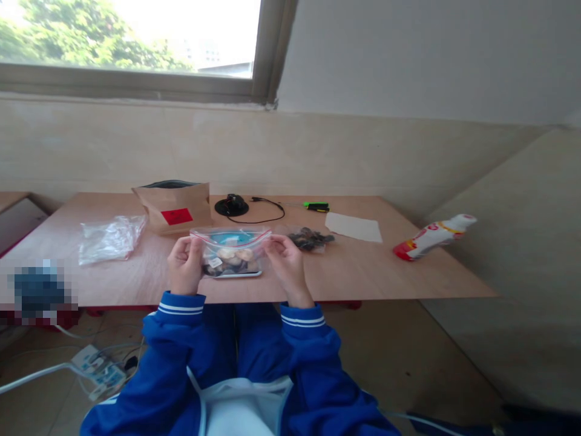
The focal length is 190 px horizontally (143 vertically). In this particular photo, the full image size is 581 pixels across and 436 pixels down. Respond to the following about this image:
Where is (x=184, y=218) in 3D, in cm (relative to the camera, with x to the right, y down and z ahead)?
(-28.0, 0.3, 46.8)

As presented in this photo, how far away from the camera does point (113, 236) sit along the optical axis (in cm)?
42.8

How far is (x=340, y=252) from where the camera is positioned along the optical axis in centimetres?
60.8

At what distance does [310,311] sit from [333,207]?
56.7cm

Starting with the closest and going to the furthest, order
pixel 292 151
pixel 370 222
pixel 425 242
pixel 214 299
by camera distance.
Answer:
pixel 214 299
pixel 425 242
pixel 292 151
pixel 370 222

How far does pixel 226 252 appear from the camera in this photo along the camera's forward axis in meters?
0.283

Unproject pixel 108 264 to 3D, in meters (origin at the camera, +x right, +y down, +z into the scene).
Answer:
(-0.450, 0.158, 0.386)

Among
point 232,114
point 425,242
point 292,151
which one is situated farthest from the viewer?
point 292,151

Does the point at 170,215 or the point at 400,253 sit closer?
the point at 170,215

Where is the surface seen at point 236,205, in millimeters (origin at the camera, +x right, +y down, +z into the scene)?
(-190, -58, 665)

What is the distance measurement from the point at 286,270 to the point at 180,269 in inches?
6.45

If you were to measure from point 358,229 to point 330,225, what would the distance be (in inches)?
3.41

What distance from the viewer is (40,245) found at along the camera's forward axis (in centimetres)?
36.4

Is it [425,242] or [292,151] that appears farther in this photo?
[292,151]

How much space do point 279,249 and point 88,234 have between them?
0.519m

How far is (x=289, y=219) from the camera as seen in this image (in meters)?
0.698

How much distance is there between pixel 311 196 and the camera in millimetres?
837

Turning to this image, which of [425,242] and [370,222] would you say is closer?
[425,242]

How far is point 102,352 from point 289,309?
36.35 inches

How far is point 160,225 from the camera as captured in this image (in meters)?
0.466

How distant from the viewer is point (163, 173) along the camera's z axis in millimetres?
586

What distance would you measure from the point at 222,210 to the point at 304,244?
319 millimetres

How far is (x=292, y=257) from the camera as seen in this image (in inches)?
12.71
